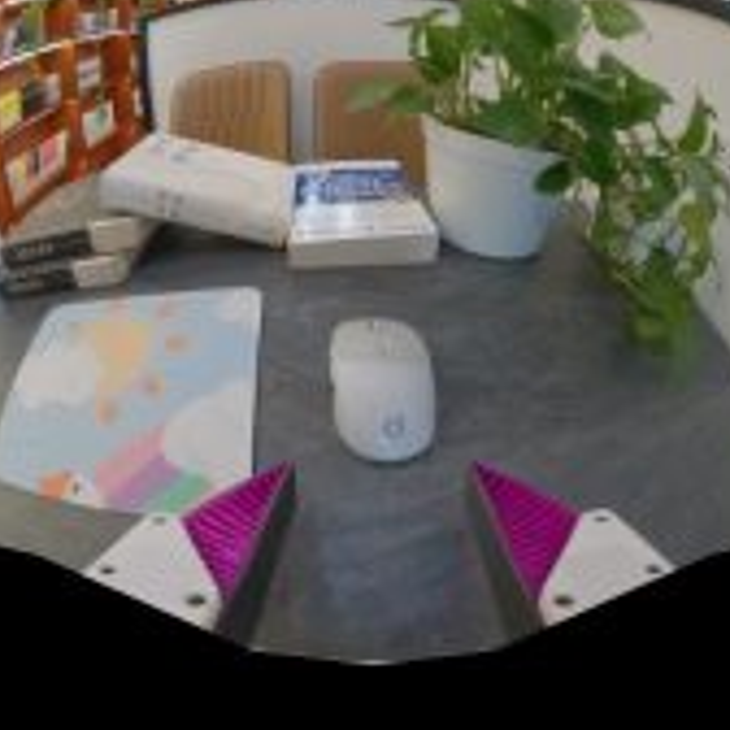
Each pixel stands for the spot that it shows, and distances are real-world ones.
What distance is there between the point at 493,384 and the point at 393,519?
12.1cm

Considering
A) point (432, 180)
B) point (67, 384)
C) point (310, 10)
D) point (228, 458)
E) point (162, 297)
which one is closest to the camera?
point (228, 458)

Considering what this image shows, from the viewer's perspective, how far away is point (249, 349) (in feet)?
0.90

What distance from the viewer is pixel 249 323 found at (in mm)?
292

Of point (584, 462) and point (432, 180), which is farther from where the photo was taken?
point (432, 180)

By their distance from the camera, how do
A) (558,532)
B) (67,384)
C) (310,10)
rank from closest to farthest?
1. (558,532)
2. (67,384)
3. (310,10)

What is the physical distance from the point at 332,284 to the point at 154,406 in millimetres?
182

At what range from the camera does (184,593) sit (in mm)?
69

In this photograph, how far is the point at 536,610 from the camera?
66 millimetres

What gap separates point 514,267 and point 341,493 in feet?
0.93

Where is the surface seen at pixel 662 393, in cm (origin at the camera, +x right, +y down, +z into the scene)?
(25.4, 3.3, 25.1)

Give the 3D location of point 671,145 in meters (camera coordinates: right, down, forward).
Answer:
(0.245, -0.164, 0.183)

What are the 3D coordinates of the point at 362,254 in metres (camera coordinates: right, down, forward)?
(-0.002, -0.101, 0.339)

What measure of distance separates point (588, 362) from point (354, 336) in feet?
0.64

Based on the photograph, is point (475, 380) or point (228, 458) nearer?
point (228, 458)

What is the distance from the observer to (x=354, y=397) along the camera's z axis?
0.702 ft

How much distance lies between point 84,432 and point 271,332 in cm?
16.9

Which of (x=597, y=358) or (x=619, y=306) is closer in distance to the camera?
(x=597, y=358)

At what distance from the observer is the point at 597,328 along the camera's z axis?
0.30 m

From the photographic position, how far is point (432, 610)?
0.16 m

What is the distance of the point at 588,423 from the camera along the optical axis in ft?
0.77

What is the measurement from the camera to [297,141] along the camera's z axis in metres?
1.15

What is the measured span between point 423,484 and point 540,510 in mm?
105
